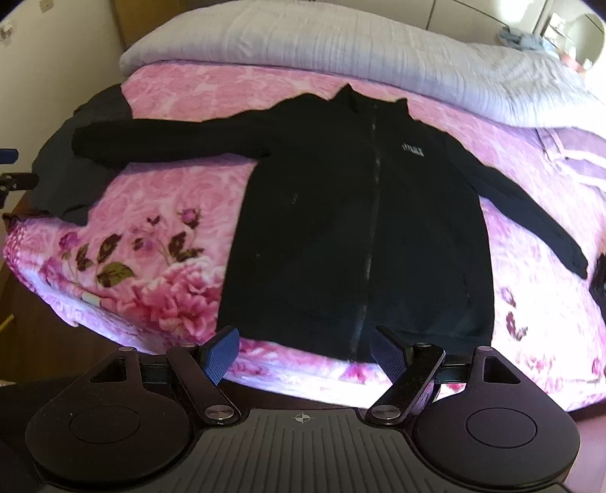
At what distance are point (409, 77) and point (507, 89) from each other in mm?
418

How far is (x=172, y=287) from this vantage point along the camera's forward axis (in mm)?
437

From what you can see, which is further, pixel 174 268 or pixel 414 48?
pixel 414 48

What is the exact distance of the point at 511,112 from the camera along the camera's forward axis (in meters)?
0.655

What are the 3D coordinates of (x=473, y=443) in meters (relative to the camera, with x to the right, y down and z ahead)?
(0.037, 0.036, 0.043)

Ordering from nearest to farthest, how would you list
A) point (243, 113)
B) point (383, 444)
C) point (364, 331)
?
point (383, 444), point (364, 331), point (243, 113)

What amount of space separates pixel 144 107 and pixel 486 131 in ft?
3.485

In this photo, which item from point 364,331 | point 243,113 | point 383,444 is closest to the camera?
point 383,444

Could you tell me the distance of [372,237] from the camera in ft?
1.585

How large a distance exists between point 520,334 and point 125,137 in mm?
958

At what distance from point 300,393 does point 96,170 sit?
2.028 ft

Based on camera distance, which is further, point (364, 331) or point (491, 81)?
point (491, 81)

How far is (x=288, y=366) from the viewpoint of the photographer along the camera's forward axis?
408mm

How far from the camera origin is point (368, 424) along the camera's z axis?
56 mm

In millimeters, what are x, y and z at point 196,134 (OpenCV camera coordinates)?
(-224, -301, 551)

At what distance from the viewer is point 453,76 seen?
653mm

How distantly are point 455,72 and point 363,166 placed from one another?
58.5 centimetres

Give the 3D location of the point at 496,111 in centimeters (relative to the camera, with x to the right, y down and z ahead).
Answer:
(67.3, -53.8, 67.5)

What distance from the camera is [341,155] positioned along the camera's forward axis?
1.855 feet

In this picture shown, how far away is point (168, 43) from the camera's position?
675 mm

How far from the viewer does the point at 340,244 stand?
47.3 centimetres

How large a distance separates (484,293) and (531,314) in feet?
0.529

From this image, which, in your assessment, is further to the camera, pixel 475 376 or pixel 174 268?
pixel 174 268
